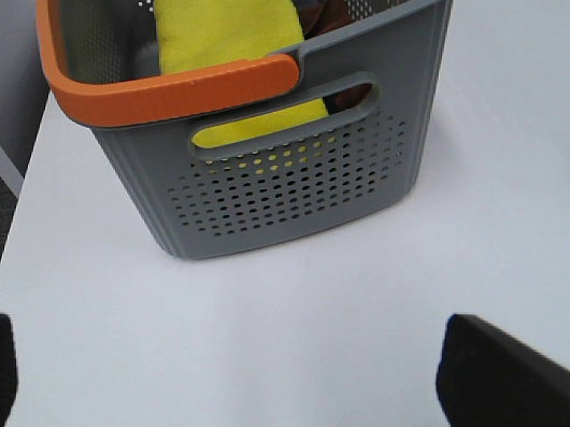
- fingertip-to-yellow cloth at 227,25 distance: 43.4 cm.
